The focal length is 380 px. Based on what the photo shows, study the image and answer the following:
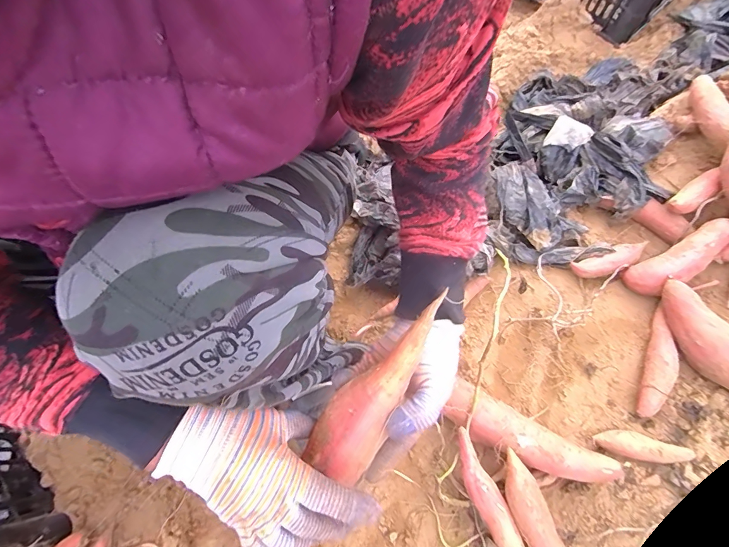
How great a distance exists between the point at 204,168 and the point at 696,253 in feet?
2.341

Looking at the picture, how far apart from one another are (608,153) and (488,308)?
36.0 centimetres

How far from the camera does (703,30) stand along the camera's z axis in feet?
2.821

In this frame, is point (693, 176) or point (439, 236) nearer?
point (439, 236)

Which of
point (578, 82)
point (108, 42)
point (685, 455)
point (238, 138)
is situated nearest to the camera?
point (108, 42)

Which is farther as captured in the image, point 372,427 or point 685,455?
point 685,455

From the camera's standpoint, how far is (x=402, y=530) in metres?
0.477

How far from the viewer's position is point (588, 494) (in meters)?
0.484

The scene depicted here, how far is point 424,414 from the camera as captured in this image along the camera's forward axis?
30.9 centimetres

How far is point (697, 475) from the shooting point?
1.545ft

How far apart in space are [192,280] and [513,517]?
47.5cm

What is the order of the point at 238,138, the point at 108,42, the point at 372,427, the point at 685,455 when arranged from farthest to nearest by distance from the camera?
the point at 685,455 > the point at 372,427 > the point at 238,138 > the point at 108,42

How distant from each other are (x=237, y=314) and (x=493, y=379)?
0.484 metres

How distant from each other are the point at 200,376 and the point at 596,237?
70.0 centimetres

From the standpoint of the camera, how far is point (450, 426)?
52.3cm

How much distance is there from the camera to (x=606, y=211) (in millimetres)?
674

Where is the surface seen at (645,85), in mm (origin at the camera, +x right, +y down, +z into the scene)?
(619, -414, 833)

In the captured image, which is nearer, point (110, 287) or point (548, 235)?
point (110, 287)

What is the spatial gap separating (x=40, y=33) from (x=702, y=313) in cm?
71.1

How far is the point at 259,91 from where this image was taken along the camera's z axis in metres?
0.124

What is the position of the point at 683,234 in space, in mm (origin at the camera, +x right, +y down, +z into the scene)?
(534, -65, 633)

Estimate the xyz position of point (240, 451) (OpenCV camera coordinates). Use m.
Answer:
(-0.092, 0.132, 0.281)

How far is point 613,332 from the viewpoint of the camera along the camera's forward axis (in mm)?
581
